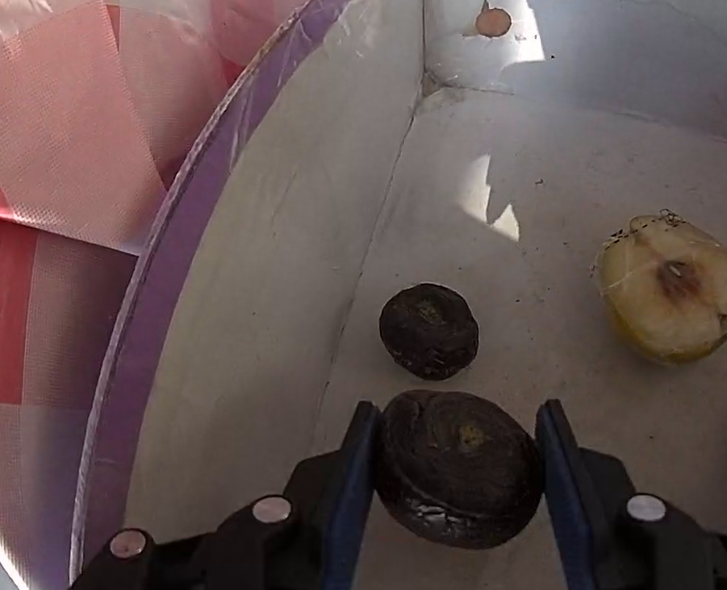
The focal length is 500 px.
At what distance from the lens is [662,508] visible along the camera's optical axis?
6.8 cm

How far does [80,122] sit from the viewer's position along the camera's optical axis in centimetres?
9.4

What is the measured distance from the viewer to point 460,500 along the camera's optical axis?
3.70 inches

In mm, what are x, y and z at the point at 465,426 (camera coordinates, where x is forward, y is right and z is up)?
(102, 21, -28)

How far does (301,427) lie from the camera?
18.4 centimetres

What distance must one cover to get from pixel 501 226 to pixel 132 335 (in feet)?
0.557

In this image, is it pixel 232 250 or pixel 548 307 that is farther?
pixel 548 307

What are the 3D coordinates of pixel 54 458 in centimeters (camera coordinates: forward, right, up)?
(9.5, -7.3, -3.6)

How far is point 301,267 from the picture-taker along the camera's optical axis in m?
0.168

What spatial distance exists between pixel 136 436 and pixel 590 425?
0.525 ft

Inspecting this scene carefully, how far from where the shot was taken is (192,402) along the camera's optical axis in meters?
0.118

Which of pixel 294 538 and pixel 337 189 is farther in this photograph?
pixel 337 189

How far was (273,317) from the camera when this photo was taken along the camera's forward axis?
15.5cm

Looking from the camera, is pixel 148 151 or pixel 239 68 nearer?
pixel 148 151

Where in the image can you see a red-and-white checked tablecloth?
(20, 216)

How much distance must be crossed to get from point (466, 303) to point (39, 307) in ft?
0.494

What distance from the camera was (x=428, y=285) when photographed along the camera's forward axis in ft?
0.644

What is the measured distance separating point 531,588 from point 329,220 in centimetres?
15.7
